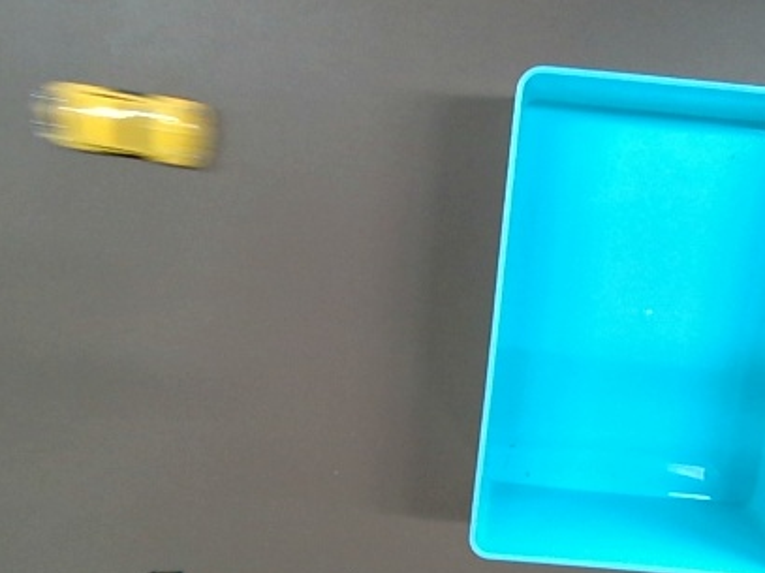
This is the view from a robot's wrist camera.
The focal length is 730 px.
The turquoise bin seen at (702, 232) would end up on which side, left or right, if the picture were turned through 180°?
left

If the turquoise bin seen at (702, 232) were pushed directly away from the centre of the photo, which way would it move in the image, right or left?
right

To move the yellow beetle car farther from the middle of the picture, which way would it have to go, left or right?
left

